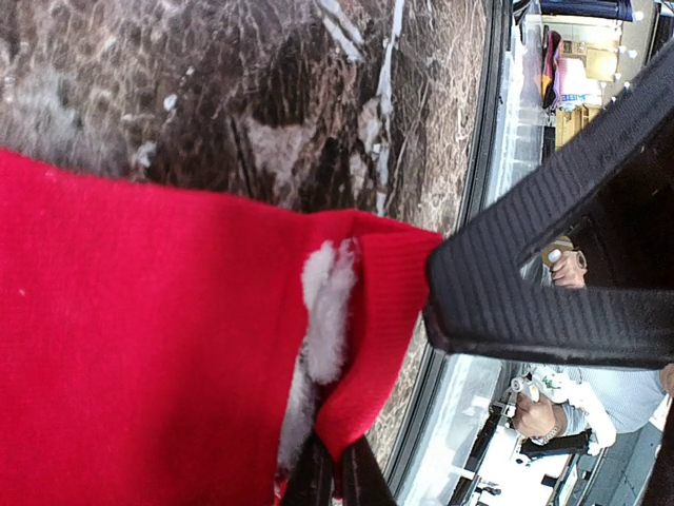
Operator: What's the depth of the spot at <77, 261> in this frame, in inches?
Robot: 1.4 inches
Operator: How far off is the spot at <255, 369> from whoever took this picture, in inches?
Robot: 2.4 inches
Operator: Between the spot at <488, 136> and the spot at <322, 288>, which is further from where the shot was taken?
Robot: The spot at <488, 136>
